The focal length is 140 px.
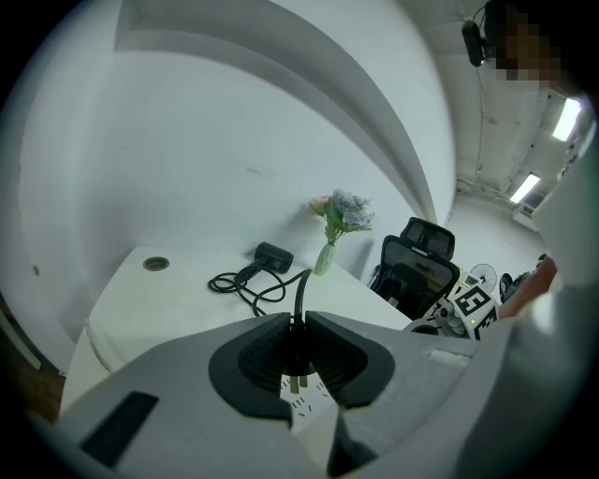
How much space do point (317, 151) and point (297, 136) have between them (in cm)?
10.1

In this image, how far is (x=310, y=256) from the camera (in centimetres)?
67.1

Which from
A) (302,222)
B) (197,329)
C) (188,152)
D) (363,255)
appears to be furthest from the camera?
(363,255)

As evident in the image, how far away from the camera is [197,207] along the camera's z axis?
0.354 meters

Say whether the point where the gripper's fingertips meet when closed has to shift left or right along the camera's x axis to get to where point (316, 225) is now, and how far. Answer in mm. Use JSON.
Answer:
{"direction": "right", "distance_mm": 68}

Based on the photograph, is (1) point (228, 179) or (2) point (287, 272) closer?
(1) point (228, 179)

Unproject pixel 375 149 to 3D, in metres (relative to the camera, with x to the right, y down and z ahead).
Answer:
(0.418, -0.496, 0.646)

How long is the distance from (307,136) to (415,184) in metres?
1.148

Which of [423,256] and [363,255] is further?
[363,255]

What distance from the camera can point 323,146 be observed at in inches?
19.27

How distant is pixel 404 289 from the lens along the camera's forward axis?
795mm

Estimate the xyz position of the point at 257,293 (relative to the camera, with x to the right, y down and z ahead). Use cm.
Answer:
(-10.4, 13.5, 33.2)

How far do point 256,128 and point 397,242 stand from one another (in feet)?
3.166

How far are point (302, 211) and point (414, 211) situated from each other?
150.9cm

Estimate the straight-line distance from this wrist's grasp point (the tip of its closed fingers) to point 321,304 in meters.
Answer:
0.297

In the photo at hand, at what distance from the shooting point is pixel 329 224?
491mm

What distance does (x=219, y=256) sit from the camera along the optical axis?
42.1 cm

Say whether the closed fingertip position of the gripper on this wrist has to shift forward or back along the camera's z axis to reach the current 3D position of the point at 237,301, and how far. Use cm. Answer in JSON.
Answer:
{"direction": "forward", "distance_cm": 17.5}

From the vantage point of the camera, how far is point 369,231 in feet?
2.928

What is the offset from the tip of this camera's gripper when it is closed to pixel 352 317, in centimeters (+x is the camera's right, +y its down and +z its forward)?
(13.8, 16.4, 24.0)

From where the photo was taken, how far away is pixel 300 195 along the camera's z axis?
1.714ft

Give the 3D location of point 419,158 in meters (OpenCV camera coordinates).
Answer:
(0.732, -0.494, 0.638)

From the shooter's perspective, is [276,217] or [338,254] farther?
[338,254]

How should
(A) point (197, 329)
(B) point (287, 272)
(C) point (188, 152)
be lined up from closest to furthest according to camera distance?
(A) point (197, 329), (C) point (188, 152), (B) point (287, 272)

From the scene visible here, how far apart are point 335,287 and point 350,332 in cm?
44.0

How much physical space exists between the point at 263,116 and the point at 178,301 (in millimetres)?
531

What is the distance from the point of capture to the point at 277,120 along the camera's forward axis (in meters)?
0.369
